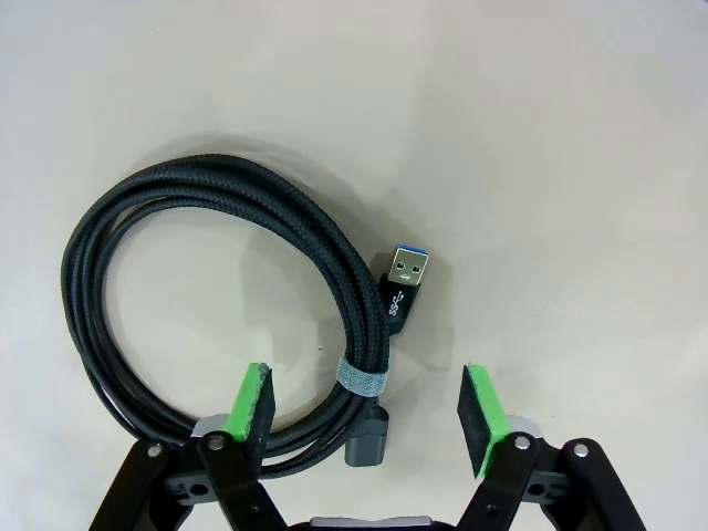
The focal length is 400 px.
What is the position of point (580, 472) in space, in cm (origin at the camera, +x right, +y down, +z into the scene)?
(5.9, 5.3, 8.4)

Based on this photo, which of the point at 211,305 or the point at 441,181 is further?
the point at 211,305

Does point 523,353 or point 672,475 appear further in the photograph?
point 672,475

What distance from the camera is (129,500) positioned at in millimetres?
75

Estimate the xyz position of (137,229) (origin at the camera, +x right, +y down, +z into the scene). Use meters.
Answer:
(-0.090, -0.018, 0.149)

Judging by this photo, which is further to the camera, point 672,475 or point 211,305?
point 672,475

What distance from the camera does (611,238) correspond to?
13.6 centimetres

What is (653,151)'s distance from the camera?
12.3cm

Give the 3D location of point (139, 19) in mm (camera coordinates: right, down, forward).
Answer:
(-85, -101, 119)

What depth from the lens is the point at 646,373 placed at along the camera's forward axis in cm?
15.6

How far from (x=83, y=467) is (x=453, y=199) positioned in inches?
11.26

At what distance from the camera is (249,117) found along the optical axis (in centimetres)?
13.2

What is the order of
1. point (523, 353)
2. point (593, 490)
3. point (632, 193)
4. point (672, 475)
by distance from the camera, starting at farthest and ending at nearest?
point (672, 475)
point (523, 353)
point (632, 193)
point (593, 490)

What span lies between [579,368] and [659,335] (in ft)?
0.153

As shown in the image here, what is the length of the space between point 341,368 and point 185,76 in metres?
0.127

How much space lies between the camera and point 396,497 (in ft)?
0.619

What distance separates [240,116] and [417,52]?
0.217 ft

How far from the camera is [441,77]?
123 millimetres

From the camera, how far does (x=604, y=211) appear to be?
0.437 feet

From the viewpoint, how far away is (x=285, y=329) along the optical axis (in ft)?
0.520

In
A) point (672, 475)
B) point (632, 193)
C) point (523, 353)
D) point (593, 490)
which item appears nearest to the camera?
point (593, 490)

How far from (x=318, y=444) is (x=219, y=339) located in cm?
6.3

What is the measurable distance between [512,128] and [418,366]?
10.0 cm
